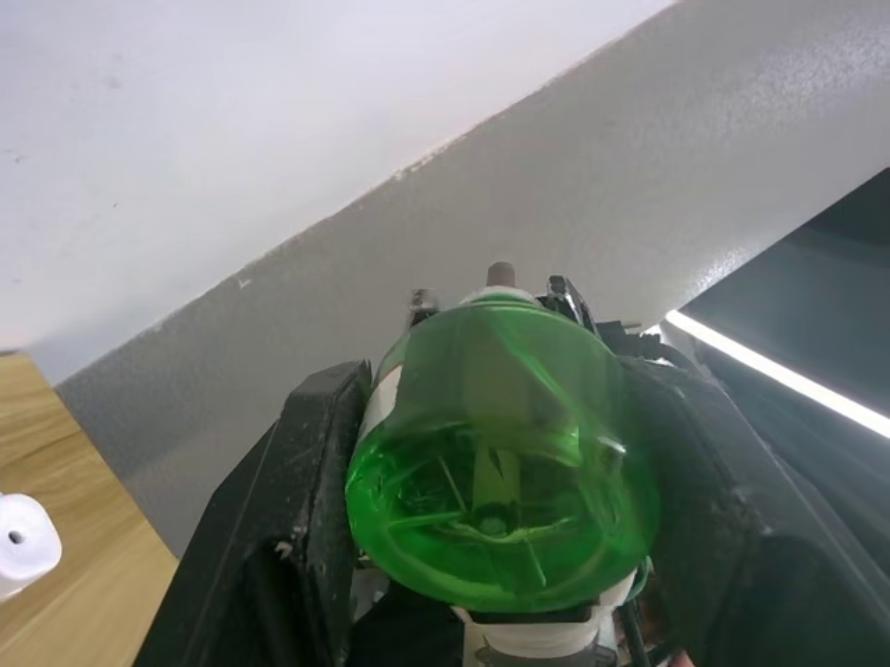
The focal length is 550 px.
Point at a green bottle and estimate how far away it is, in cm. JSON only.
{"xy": [502, 493], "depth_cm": 6.9}
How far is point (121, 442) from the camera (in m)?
0.708
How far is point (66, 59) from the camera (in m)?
0.221
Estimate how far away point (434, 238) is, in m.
0.734
